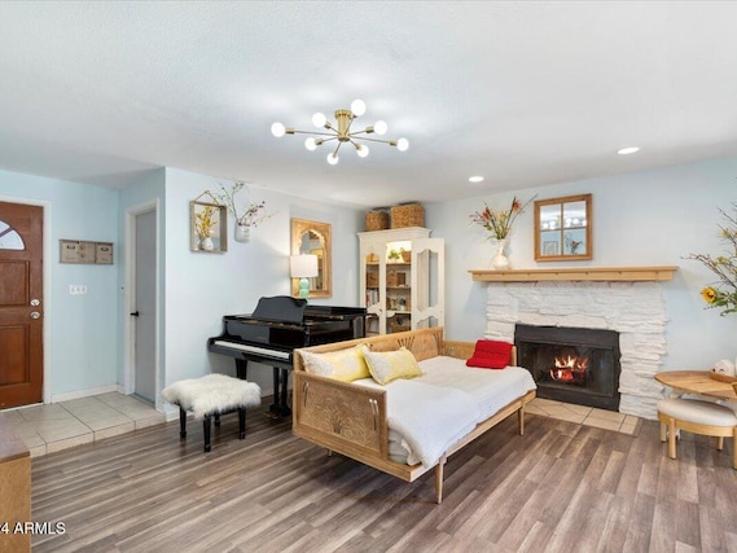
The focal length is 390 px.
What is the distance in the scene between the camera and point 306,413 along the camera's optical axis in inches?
109

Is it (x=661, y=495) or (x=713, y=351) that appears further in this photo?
(x=713, y=351)

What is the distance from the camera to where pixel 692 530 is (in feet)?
6.52

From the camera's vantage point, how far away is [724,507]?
2178 millimetres

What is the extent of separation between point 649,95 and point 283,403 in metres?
3.73

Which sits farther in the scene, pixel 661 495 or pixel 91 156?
pixel 91 156

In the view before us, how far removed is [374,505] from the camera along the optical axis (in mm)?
2311

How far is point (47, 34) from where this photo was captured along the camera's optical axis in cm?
174

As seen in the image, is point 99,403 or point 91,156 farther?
point 99,403

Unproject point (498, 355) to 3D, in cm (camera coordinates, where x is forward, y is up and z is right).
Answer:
(355, -73, 120)

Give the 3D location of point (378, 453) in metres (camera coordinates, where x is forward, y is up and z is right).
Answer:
(2.29, -1.04, 0.06)

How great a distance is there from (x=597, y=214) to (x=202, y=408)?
13.6ft

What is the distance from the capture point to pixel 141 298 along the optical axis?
4.27 metres

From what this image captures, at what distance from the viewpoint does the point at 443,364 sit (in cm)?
365

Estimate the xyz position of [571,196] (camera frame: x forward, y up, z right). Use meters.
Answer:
(4.14, 0.87, 2.21)

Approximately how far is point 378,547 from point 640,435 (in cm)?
262

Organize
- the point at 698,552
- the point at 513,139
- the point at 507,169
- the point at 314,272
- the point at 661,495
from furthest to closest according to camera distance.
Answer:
1. the point at 314,272
2. the point at 507,169
3. the point at 513,139
4. the point at 661,495
5. the point at 698,552

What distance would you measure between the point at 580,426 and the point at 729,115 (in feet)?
8.75

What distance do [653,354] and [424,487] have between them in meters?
2.72

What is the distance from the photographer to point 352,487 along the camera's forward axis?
2521mm

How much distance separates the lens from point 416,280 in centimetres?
512

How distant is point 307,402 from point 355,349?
0.61 metres

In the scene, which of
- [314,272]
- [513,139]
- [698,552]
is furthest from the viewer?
[314,272]
